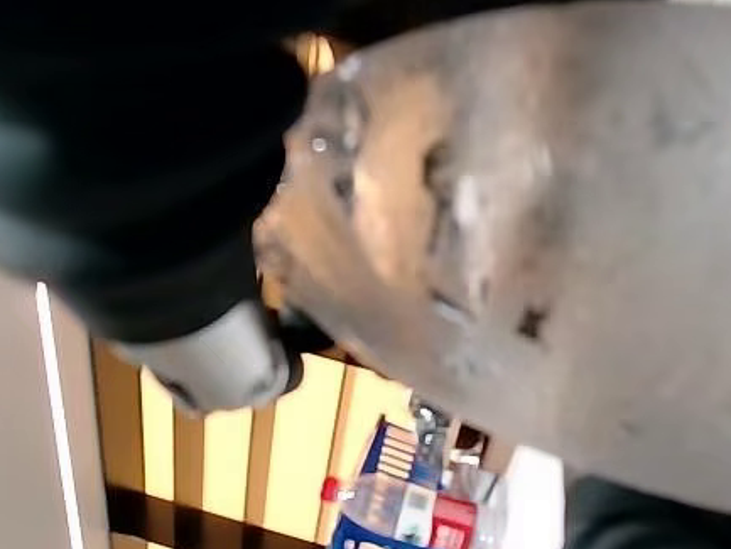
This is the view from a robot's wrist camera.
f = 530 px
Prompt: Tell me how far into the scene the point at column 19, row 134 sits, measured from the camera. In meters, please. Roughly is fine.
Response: About 0.10 meters

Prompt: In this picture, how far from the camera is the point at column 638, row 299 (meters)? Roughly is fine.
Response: About 0.12 meters

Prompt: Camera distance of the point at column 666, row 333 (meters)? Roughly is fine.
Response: About 0.12 meters

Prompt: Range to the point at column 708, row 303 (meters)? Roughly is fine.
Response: About 0.11 meters

